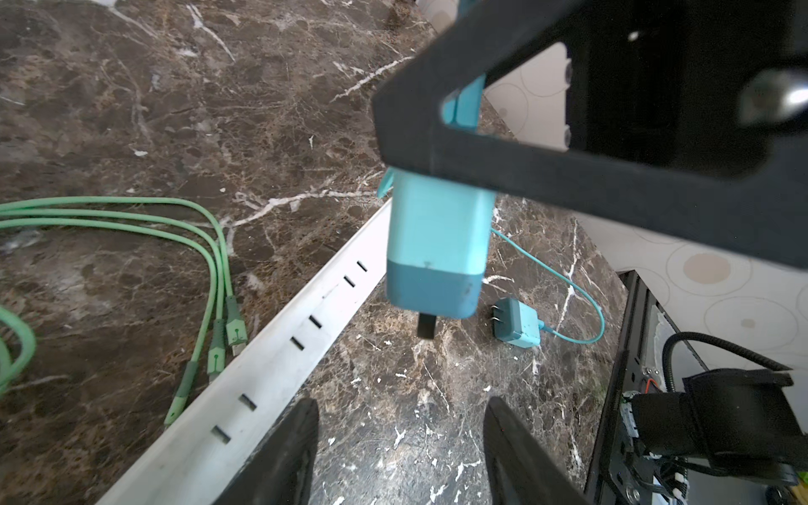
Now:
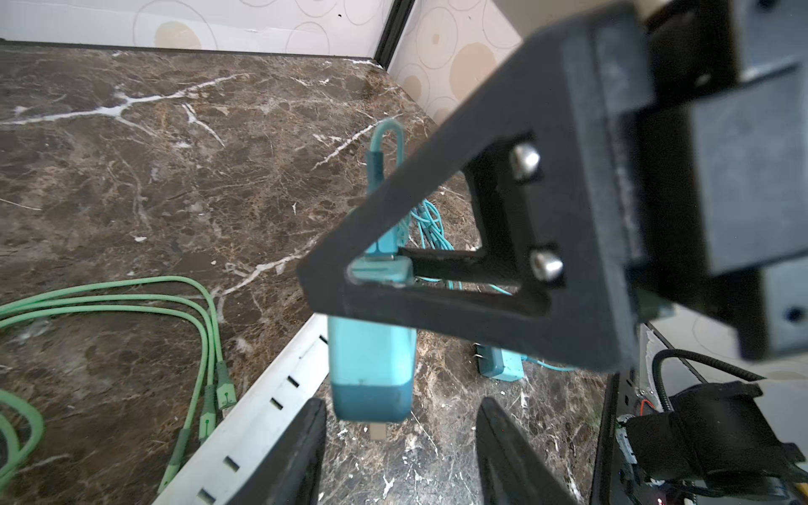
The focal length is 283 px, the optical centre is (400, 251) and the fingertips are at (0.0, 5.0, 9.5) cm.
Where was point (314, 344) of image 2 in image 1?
[338, 284]
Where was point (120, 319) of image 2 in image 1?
[120, 239]
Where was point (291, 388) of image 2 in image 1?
[313, 329]
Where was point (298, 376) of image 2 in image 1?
[320, 316]
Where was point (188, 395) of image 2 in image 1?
[196, 328]
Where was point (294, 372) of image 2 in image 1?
[317, 312]
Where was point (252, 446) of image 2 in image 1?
[270, 386]
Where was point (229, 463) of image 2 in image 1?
[245, 401]
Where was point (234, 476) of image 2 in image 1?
[250, 416]
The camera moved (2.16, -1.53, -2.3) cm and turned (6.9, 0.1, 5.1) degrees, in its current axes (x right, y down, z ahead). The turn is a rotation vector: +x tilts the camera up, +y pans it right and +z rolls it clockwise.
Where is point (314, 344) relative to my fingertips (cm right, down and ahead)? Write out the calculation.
In image 1: (338, 284)
Lens distortion: small
With the camera's turn undone = (338, 284) rotated by (-6.9, -0.1, -5.1) degrees = (341, 325)
Shift in x = 341 - 314 = 27 px
Pixels from centre = 341 - 400 = -59 px
Depth = (focal length · move right - pixels from centre · move ahead) / shift = (283 · 2.16 - (-59) · (-2.3)) / 27 = (611.28 - 135.7) / 27 = 475.58 / 27 = 17.6 cm
Right of the camera ≈ -5.3 cm
Down from the camera ≈ 5.4 cm
Offset = (right, down, depth) - fingertips = (-5.3, 5.4, 17.6) - (0.0, 5.0, 9.5) = (-5.3, 0.4, 8.1) cm
Between the fingers? no
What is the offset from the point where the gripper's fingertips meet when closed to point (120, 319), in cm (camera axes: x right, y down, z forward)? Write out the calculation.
In image 1: (120, 239)
Lens distortion: small, but non-square pixels can throw off triangulation
Estimated depth ≈ 20.4 cm
Right of the camera ≈ -20.2 cm
Down from the camera ≈ 4.6 cm
Offset = (right, down, depth) - fingertips = (-20.2, 4.6, 20.4) - (0.0, 5.0, 9.5) = (-20.2, -0.4, 10.9) cm
Between the fingers? no
